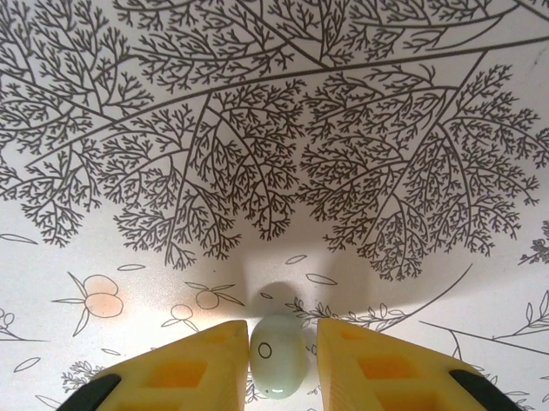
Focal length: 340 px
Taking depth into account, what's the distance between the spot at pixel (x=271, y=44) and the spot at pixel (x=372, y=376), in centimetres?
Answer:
7.4 centimetres.
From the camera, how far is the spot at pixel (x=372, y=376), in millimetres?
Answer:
71 millimetres.
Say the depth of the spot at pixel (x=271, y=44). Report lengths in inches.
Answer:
2.9 inches.
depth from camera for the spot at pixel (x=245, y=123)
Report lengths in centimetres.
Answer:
8.0 centimetres.
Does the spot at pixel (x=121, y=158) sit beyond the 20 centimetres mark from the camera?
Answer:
No.
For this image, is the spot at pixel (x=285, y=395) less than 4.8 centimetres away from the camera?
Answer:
No.
